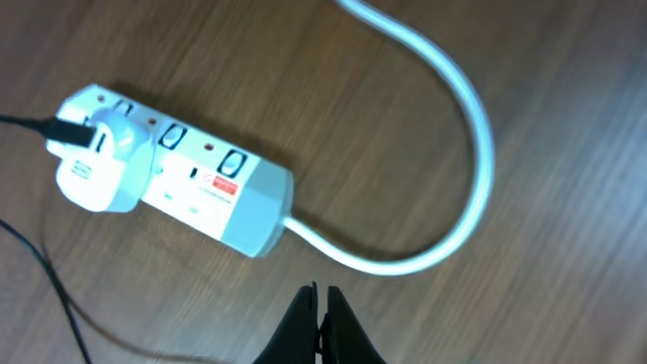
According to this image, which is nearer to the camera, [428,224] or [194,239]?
[428,224]

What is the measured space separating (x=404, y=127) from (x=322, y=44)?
0.302 ft

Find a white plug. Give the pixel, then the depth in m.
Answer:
[96, 167], 0.214 m

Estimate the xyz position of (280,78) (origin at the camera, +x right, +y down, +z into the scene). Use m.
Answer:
(-0.031, -0.081, 0.259)

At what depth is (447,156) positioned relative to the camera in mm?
228

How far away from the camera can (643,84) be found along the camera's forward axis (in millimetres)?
210

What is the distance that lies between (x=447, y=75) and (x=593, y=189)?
0.12m

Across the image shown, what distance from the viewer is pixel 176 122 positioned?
25.2 centimetres

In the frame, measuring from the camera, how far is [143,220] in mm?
268

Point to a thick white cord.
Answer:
(474, 132)

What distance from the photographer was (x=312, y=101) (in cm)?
25.1

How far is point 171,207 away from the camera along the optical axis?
23.9 cm

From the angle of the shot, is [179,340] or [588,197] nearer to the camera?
[588,197]

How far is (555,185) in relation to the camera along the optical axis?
0.21m

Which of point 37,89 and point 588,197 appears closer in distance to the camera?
point 588,197

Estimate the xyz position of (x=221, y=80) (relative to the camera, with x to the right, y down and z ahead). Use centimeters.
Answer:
(-8.1, -8.3, 26.9)

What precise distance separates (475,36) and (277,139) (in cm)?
16.2

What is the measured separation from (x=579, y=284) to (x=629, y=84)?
0.13 meters

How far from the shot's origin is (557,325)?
20.4cm
